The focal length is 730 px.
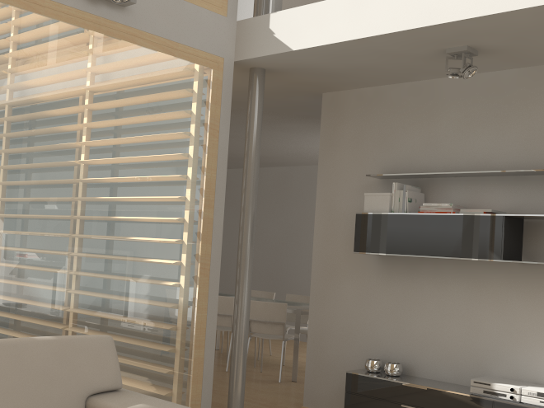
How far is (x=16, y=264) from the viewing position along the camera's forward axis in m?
4.18

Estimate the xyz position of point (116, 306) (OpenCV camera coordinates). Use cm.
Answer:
(-99, 65, 467)

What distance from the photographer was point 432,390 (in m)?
4.94

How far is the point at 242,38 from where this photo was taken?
5.39 metres

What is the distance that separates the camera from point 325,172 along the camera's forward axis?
616 centimetres

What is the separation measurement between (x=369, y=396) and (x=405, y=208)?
1393 millimetres

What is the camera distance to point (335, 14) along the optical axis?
481 centimetres

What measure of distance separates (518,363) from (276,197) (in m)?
7.14

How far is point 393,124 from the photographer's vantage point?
5736 mm

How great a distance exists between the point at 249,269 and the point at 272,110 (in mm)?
2230

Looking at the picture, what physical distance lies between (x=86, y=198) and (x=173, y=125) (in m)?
0.84

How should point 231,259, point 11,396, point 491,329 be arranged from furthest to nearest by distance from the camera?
1. point 231,259
2. point 491,329
3. point 11,396

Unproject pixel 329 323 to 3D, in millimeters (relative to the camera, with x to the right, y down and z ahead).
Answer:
(472, 985, 5979)

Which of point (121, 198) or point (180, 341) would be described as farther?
point (180, 341)

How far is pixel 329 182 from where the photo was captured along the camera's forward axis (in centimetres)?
612

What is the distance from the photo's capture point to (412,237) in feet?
17.0

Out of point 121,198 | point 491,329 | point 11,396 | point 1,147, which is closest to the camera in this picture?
point 11,396

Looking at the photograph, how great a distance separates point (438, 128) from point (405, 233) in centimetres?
87

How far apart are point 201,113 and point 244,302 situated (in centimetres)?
142

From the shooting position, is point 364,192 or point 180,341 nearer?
point 180,341

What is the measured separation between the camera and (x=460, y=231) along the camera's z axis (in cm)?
492

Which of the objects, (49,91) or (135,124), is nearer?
(49,91)

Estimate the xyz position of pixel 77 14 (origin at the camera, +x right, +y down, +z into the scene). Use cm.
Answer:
(-117, -114, 447)
